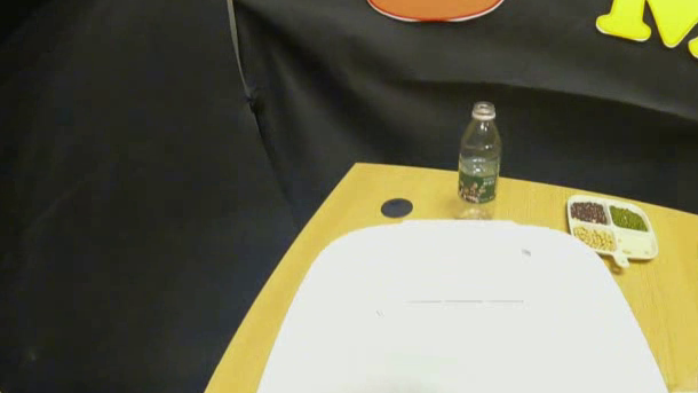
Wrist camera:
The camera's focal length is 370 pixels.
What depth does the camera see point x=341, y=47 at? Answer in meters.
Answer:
0.730 meters.
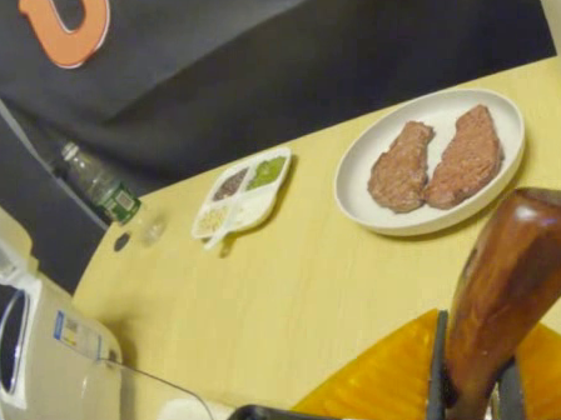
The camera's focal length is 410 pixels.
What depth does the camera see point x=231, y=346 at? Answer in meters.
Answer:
0.371 meters.
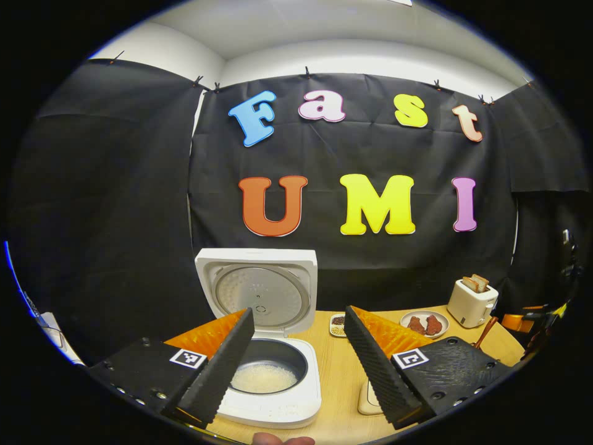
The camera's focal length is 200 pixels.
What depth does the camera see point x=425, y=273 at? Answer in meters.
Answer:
0.769 meters.
